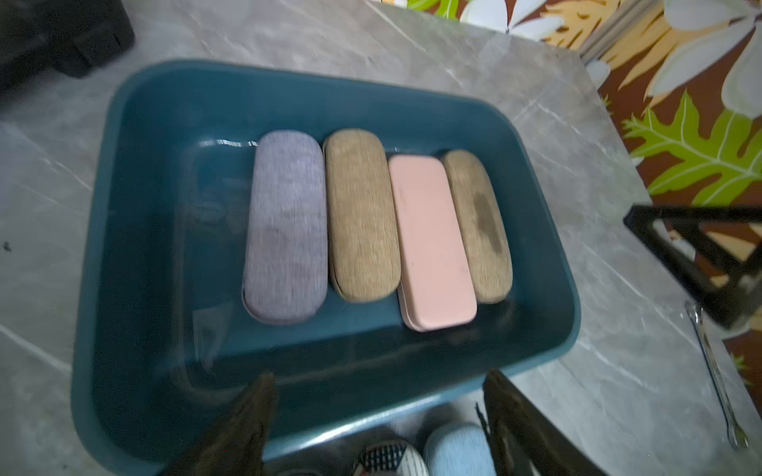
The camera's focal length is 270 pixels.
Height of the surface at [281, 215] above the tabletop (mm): 43
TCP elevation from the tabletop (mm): 148
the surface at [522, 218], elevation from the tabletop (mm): 48
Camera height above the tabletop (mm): 250
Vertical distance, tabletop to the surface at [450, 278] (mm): 35
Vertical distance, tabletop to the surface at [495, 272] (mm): 35
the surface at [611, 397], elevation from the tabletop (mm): 0
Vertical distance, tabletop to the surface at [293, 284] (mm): 41
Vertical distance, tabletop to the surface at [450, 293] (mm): 35
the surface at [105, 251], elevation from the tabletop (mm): 72
